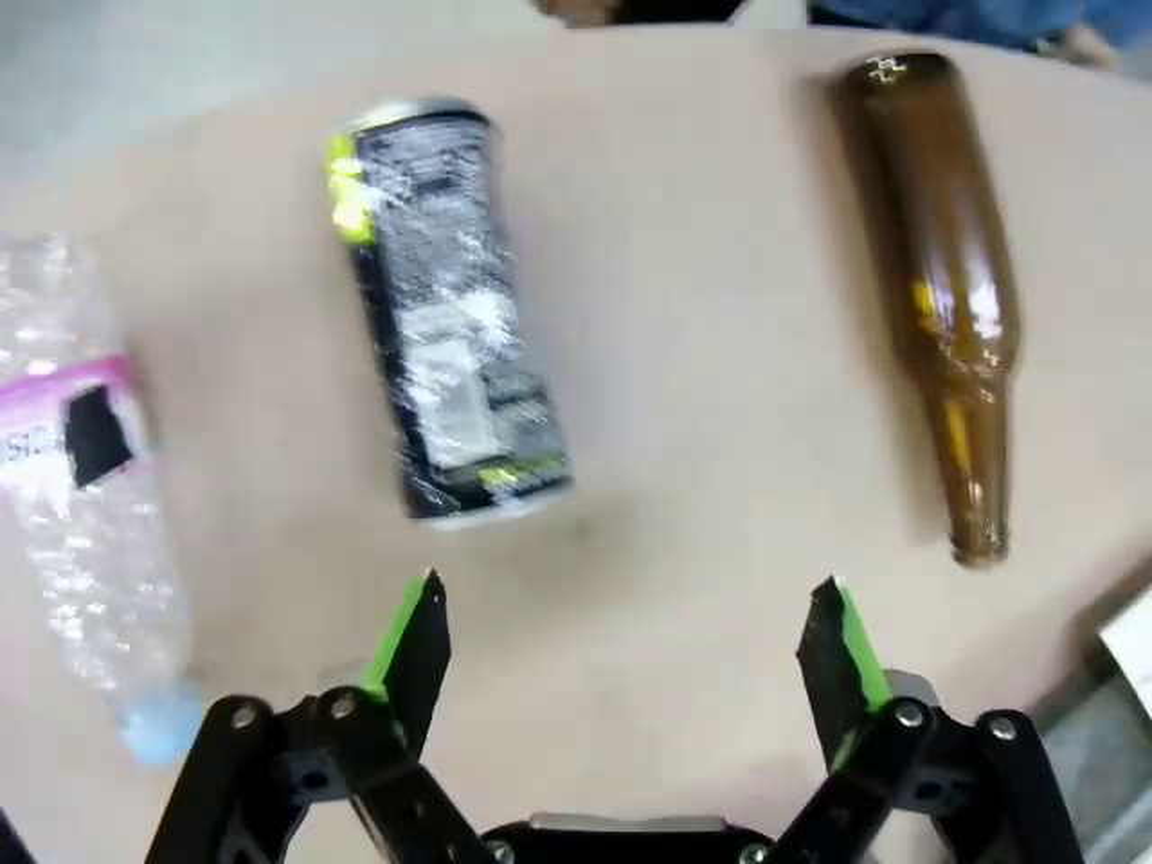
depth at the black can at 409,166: 16 cm
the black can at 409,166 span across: 4 cm
